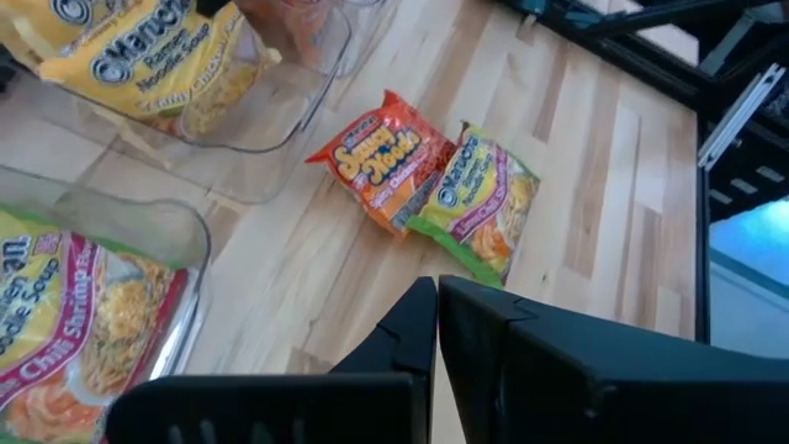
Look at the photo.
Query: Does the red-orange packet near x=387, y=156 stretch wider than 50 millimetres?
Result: yes
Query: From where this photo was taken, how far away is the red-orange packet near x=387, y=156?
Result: 379 millimetres
